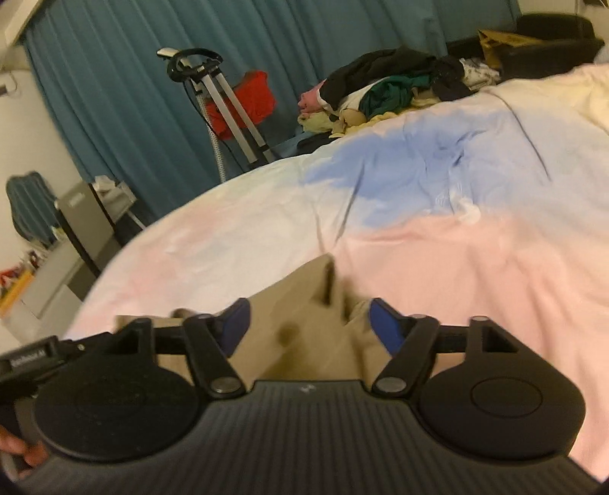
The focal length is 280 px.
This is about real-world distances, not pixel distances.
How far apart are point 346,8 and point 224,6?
2.041 feet

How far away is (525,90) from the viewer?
0.34 m

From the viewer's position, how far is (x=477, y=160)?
0.28 metres

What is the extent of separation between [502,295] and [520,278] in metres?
0.02

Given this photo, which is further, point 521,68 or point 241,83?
point 241,83

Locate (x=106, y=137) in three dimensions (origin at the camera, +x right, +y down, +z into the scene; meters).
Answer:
(-1.377, -0.684, 1.460)

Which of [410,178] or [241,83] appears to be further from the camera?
[241,83]

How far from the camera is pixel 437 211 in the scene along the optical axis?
0.856 feet

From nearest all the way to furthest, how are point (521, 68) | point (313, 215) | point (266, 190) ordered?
1. point (313, 215)
2. point (266, 190)
3. point (521, 68)

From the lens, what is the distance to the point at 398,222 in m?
0.28

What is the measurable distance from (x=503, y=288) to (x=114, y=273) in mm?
718

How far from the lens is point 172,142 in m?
1.50

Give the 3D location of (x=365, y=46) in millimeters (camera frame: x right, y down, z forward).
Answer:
(276, -948, 1142)

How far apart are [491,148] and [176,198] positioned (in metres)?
1.81

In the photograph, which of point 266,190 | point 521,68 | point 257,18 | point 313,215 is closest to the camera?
point 313,215

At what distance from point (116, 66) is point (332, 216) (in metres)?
1.83

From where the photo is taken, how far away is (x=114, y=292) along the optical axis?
485mm

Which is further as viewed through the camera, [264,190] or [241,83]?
[241,83]

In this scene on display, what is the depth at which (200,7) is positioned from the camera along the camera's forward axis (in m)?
1.03

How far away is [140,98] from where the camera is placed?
1.33 m

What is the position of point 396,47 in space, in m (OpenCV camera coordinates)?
(0.434, -0.958, 1.126)

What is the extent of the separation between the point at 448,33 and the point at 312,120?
882 millimetres

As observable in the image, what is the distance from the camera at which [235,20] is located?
1085mm
